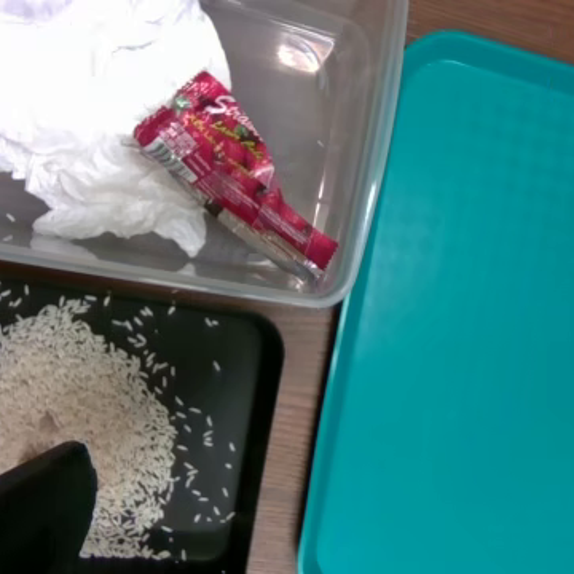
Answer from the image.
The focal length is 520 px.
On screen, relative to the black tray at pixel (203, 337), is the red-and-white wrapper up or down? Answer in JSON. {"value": "up"}
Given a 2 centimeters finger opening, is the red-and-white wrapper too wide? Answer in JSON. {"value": true}
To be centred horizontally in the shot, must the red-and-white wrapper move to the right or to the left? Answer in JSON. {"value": "right"}
